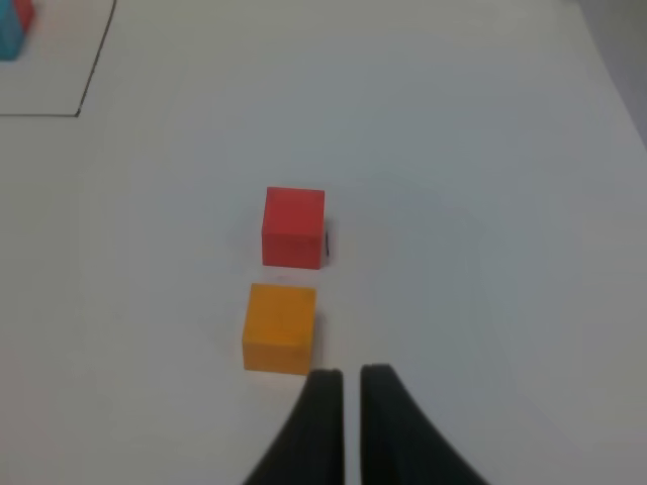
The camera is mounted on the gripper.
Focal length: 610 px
| the red block seen at x=294, y=227 depth value | 404 millimetres |
| fingertip distance (the orange block seen at x=277, y=326) | 244 millimetres |
| the red block seen at x=294, y=227 offset from gripper (L/R) | left: 14 millimetres |
